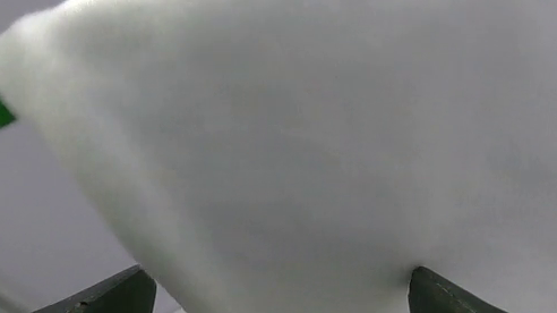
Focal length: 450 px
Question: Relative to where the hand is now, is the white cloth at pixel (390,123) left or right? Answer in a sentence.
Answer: Relative to the end effector, the white cloth falls on the right.

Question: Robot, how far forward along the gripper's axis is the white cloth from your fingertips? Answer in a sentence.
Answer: The approach-axis offset between the TCP and the white cloth is 1.3 cm.

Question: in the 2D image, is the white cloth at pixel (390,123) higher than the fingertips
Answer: Yes.

